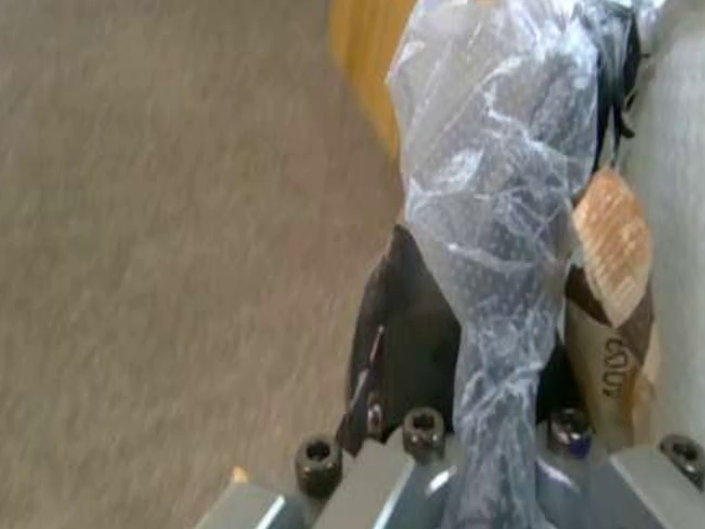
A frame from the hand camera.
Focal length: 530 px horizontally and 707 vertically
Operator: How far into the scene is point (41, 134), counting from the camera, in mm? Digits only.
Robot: 546
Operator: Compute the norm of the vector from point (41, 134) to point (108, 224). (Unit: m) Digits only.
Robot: 0.112
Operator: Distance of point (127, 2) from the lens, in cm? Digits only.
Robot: 69.2
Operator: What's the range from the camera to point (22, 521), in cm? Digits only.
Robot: 35.9
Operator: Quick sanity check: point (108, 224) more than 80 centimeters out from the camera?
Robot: no
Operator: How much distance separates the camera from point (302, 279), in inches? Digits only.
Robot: 20.1
